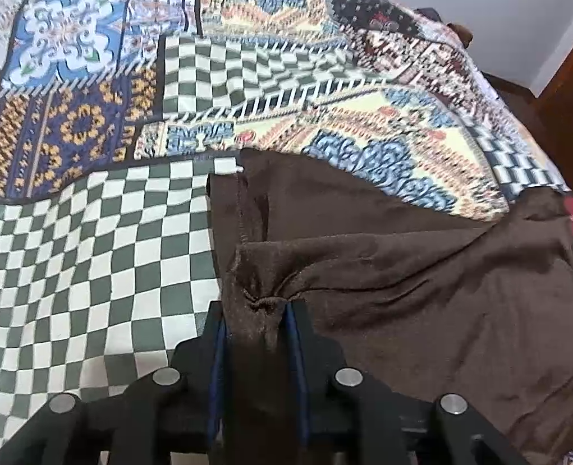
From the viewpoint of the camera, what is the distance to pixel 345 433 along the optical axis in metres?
0.064

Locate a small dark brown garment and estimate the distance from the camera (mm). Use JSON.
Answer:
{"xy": [415, 290], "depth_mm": 145}

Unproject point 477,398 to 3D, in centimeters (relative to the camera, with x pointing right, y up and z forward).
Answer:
(8.7, -7.4, 12.5)

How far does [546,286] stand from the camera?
0.166 m

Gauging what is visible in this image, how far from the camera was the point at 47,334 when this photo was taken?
150 mm

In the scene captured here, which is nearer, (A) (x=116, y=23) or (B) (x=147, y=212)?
(B) (x=147, y=212)

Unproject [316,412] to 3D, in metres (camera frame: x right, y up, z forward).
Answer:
(0.007, -0.039, 0.068)

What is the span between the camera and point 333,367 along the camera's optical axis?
8.0 centimetres

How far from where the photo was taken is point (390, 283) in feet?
0.475

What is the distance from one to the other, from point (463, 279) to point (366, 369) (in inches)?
2.69

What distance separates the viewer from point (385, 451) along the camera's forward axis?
54 mm

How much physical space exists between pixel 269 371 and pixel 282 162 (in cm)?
10.4

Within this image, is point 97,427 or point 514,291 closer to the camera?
point 97,427

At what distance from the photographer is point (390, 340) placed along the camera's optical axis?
0.439 feet

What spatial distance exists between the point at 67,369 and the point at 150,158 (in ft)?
0.509

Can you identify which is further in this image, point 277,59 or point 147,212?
point 277,59

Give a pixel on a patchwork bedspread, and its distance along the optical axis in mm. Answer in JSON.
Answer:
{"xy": [45, 257], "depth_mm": 186}

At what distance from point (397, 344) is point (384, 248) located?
0.140 ft

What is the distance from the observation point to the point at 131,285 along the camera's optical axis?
0.155 m
